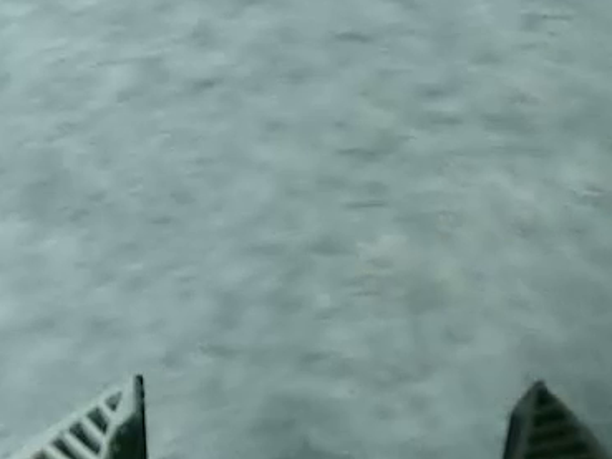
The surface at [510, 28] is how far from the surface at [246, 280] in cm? 10.7 centimeters.
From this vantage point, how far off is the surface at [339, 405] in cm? 16.9 centimeters.
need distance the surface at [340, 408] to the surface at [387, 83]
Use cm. 9.3 centimeters.
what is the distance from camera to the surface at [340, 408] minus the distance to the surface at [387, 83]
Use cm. -4.4 centimeters.
